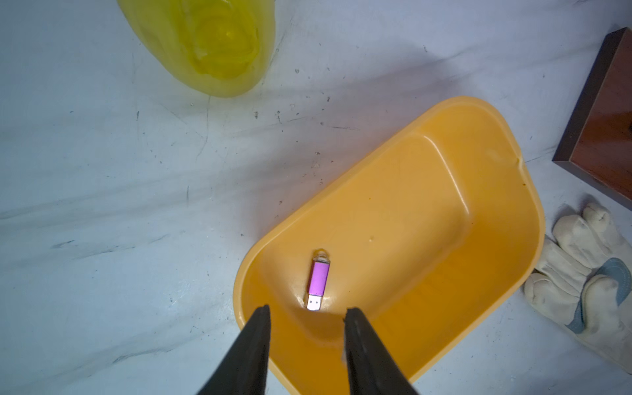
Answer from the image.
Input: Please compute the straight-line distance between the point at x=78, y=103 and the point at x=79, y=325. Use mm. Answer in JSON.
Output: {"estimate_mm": 176}
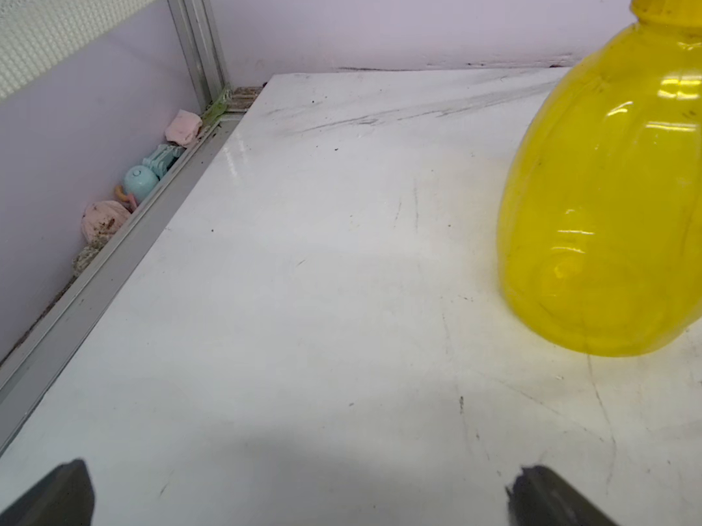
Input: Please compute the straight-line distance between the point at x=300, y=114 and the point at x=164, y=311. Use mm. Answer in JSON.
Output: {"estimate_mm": 216}
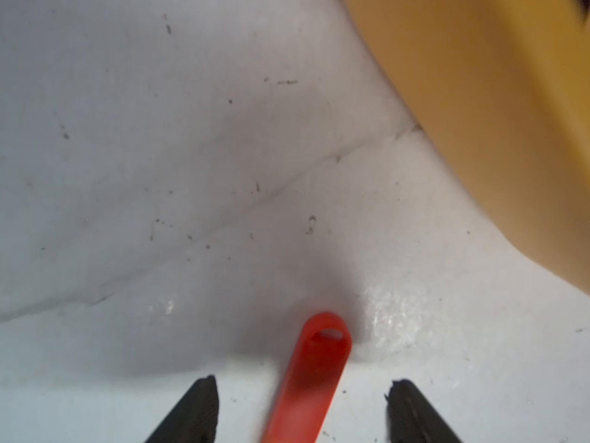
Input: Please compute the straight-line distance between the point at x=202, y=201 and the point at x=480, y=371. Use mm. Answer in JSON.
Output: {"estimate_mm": 117}
